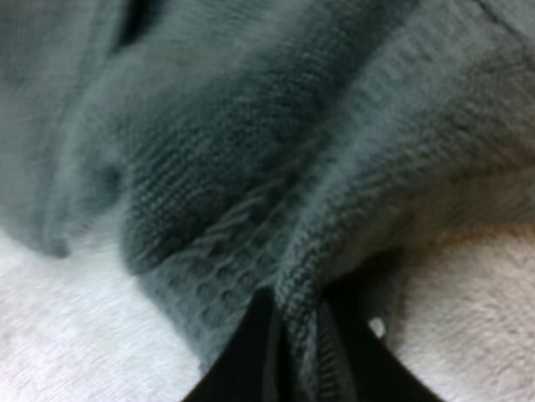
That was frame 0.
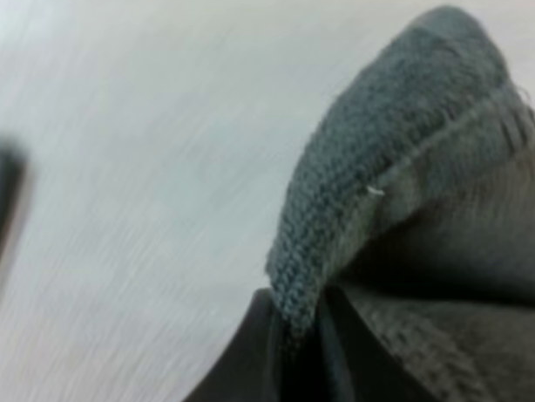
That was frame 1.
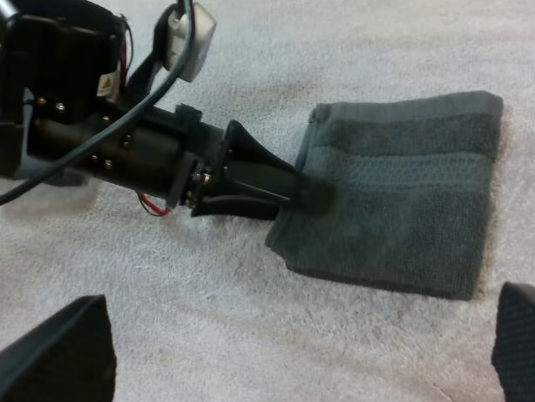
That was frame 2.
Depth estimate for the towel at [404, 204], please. Around 396mm.
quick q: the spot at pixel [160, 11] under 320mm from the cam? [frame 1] No.
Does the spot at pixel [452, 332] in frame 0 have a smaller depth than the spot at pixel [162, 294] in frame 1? Yes.
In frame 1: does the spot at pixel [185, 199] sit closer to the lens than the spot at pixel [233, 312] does No.
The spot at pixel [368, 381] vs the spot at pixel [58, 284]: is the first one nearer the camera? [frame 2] Yes.
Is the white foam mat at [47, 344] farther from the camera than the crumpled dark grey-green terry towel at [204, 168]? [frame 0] Yes.
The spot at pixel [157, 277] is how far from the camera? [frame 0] Around 148mm.
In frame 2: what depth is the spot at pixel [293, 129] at Around 466mm.
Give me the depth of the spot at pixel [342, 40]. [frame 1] Around 396mm.
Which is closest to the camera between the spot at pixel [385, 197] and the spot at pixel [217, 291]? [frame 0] The spot at pixel [385, 197].
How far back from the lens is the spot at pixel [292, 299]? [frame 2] Around 404mm.
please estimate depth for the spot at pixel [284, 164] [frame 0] Around 132mm.
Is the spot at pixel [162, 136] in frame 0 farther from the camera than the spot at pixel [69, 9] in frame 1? No.
